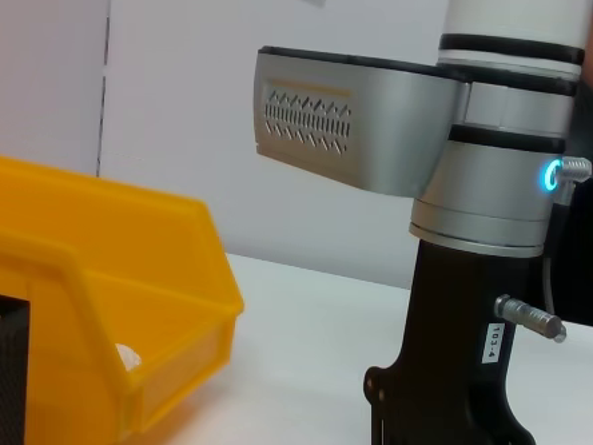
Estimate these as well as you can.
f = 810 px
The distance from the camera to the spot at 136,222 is 51cm.
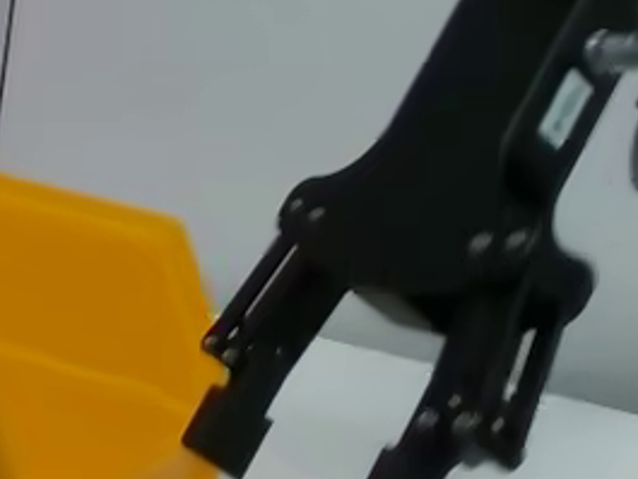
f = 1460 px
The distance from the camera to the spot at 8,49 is 85cm.
